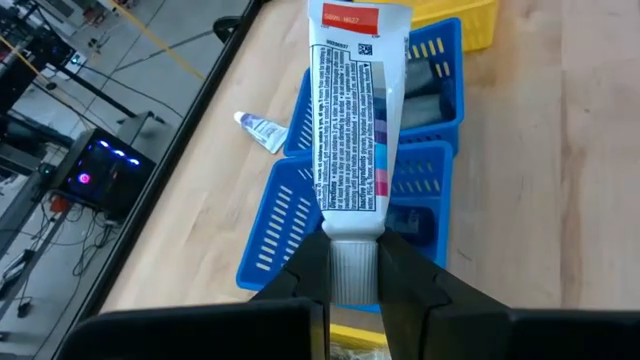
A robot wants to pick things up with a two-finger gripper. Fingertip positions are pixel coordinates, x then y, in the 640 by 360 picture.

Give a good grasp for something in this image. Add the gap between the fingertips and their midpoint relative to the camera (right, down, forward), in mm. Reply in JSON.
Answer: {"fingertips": [[247, 141], [272, 114]], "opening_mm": 48, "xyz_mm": [-82, -72, 423]}

